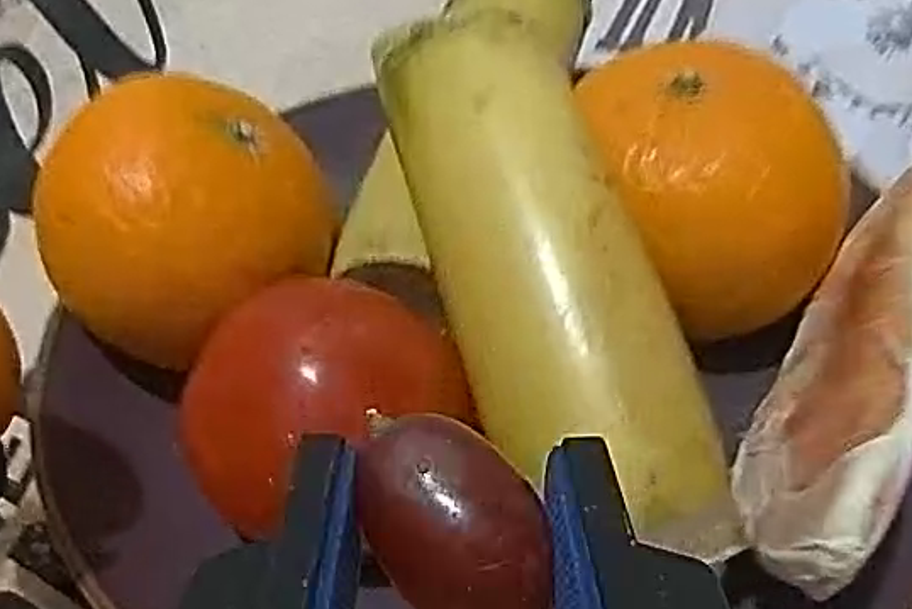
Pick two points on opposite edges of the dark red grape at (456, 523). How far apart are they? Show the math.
Physical span ≈ 1.9 cm
Opposite edges: (394, 586), (512, 469)
Span in the image = √((512 - 394)² + (586 - 469)²) = 166 px
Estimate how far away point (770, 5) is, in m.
0.290
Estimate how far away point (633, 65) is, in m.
0.213
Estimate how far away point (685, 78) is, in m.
0.204
